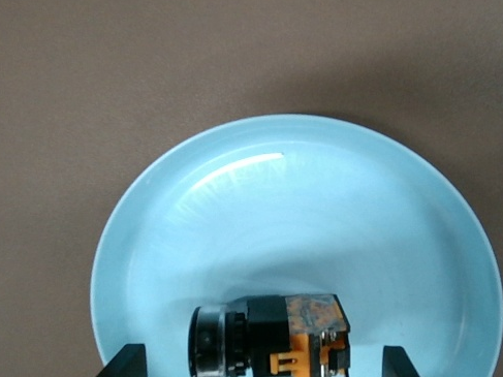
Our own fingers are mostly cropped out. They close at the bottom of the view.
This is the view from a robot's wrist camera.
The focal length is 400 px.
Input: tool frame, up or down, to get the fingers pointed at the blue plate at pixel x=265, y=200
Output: up
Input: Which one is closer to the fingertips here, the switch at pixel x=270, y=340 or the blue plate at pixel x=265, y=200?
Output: switch
